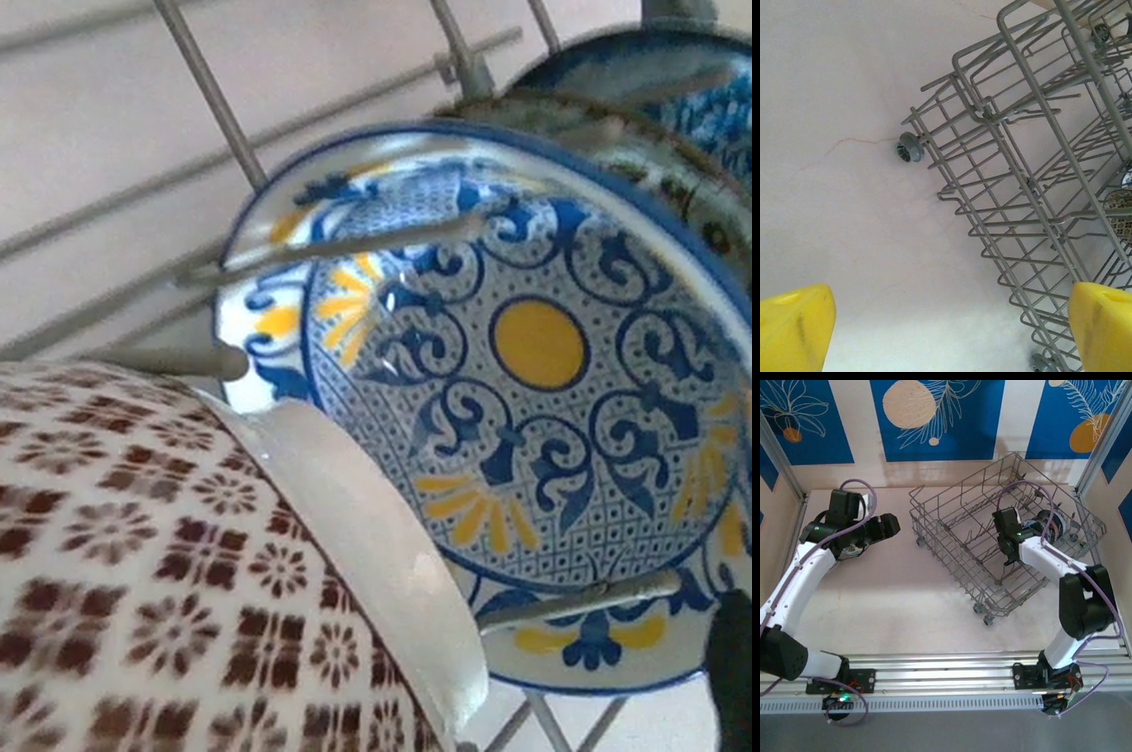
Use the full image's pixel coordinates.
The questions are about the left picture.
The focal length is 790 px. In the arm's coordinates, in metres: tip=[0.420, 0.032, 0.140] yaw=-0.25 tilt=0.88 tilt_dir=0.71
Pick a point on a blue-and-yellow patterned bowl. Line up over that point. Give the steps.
Blue-and-yellow patterned bowl: pixel (530, 389)
Where the gripper would land: (87, 584)
Offset right in the image ~ 0.082 m
Offset up in the image ~ 0.048 m
Image right, in the arm's axes = (cos(yaw), sin(yaw)) = (cos(-0.25), sin(-0.25)) = (0.969, -0.247)
Image up, in the arm's axes = (-sin(yaw), cos(yaw)) = (0.247, 0.969)
Move = offset right * image right + offset up * image up = 0.082 * (0.969, -0.247) + 0.048 * (0.247, 0.969) = (0.091, 0.026) m
New position = tip + move = (0.420, 0.032) + (0.091, 0.026) = (0.511, 0.058) m
Length of the move = sqrt(0.091**2 + 0.026**2) = 0.095 m
Lined up to begin with (within 0.02 m)? 0.095 >= 0.02, so no
